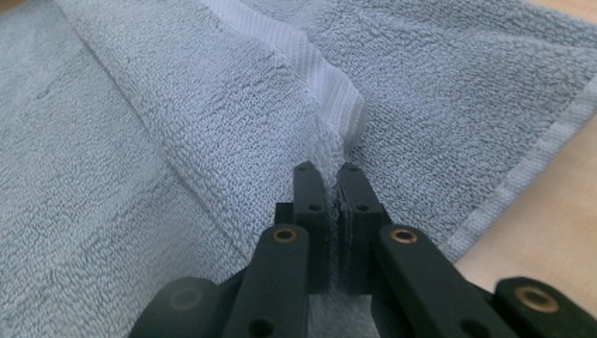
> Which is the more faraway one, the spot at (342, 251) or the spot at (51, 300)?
The spot at (51, 300)
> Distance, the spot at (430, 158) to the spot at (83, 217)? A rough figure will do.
About 15 cm
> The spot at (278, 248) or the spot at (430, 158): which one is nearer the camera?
The spot at (278, 248)
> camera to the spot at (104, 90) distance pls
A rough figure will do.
About 19 cm
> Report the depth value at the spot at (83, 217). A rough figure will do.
About 14 cm
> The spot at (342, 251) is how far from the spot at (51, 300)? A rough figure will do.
About 11 cm
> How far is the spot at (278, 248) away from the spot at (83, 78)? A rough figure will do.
About 21 cm
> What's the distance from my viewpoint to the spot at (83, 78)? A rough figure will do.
About 20 cm
